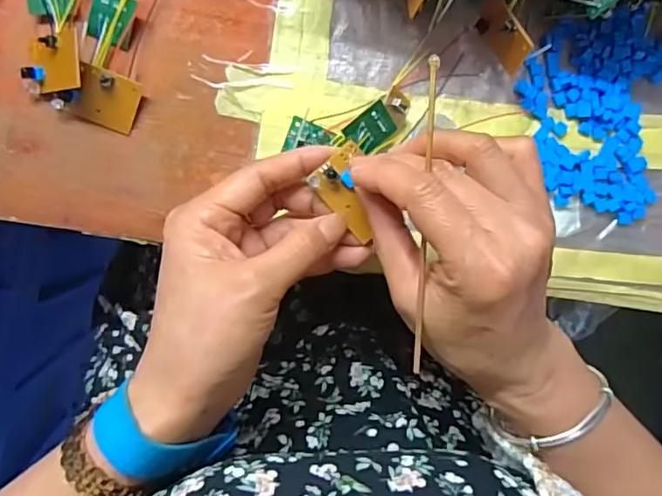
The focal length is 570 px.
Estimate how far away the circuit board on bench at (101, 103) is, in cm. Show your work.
Opposite edges: (79, 90), (138, 111)
True size ≈ 3.6 cm
Size in pixels = √((138 - 79)² + (111 - 90)²) = 63 px
Distance from the camera = focal length × true size / size in pixels = 570 × 3.6 / 63 = 32.6 cm
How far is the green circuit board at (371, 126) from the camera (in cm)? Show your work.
Opposite edges: (354, 144), (396, 107)
True size ≈ 3.1 cm
Size in pixels = √((396 - 354)² + (144 - 107)²) = 56 px
Distance from the camera = focal length × true size / size in pixels = 570 × 3.1 / 56 = 31.6 cm
